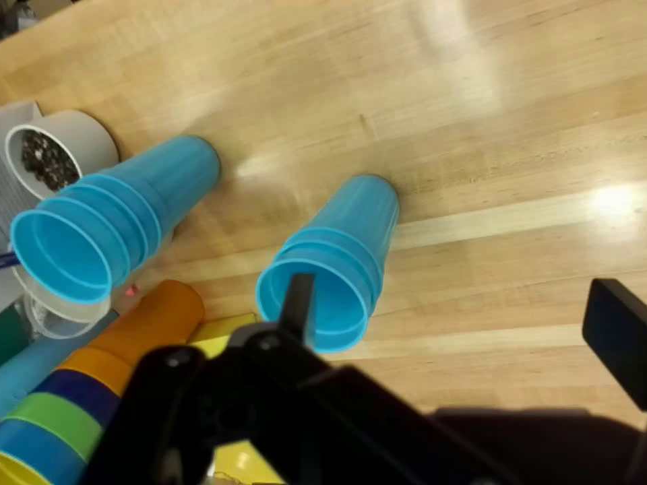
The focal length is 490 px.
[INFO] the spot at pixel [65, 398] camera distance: 42.7cm.
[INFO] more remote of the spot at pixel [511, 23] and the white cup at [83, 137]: The white cup at [83, 137].
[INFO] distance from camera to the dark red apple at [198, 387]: Not in the image.
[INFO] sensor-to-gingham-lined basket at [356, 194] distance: Not visible.
